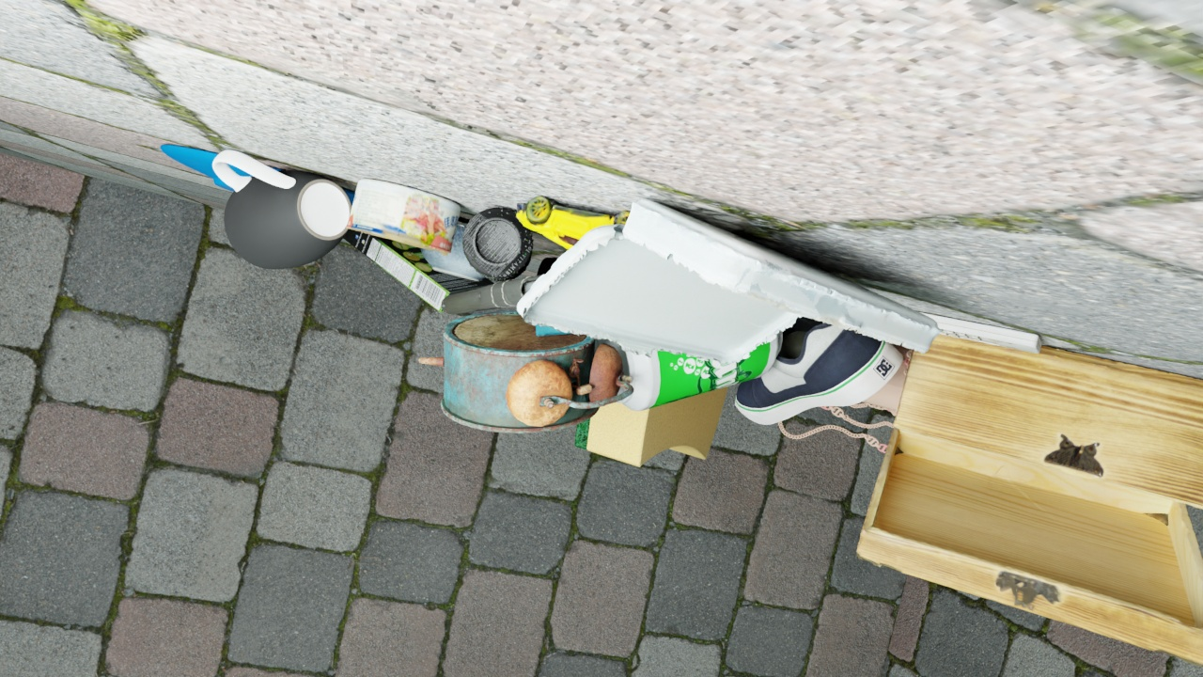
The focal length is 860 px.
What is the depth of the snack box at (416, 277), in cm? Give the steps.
Opposite edges: (344, 235), (480, 288)
Actual size ~ 15.6 cm
Apparent size = sqrt((480 - 344)**2 + (288 - 235)**2) = 146 px
Distance = focal length * actual size / apparent size = 860 * 15.6 / 146 = 91.9 cm
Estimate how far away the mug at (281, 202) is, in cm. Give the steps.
Opposite edges: (225, 209), (351, 209)
Actual size ~ 10.8 cm
Apparent size = 351 - 225 = 126 px
Distance = focal length * actual size / apparent size = 860 * 10.8 / 126 = 73.7 cm
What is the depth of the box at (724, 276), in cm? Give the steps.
Opposite edges: (561, 254), (927, 348)
Actual size ~ 22.3 cm
Apparent size = sqrt((927 - 561)**2 + (348 - 254)**2) = 378 px
Distance = focal length * actual size / apparent size = 860 * 22.3 / 378 = 50.7 cm
